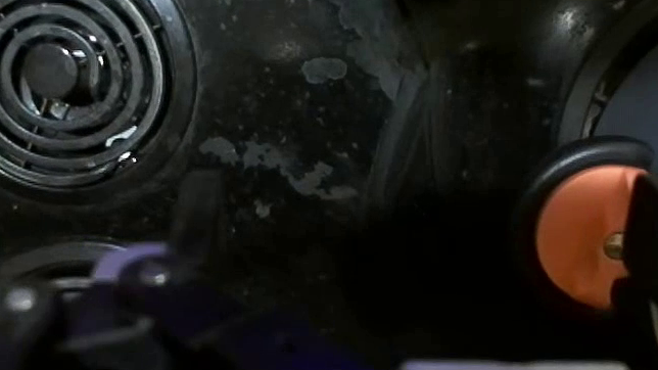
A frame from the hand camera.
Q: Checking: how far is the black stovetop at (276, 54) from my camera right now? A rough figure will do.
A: 470 mm.
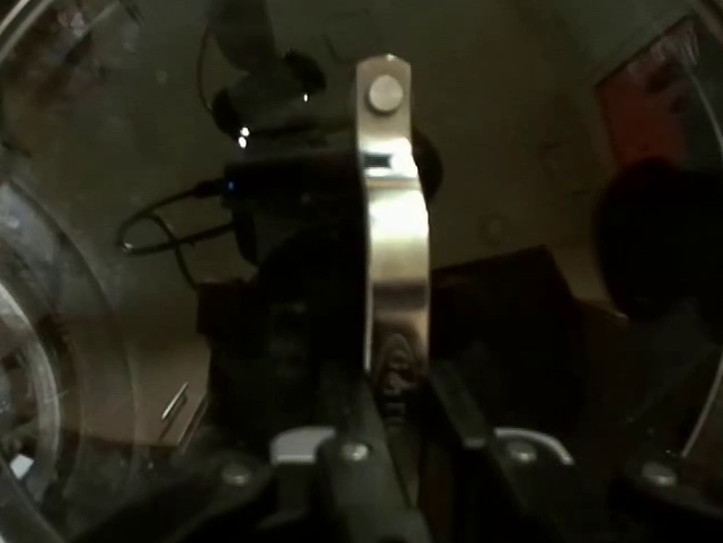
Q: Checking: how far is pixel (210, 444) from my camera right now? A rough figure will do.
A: 221 mm.
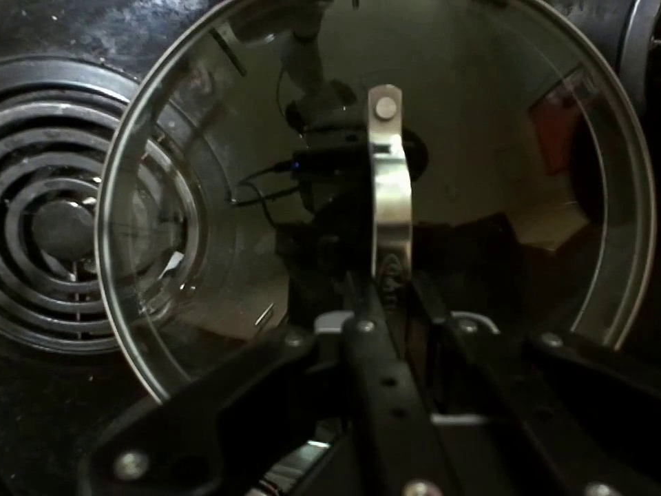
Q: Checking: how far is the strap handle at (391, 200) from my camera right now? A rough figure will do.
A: 168 mm.
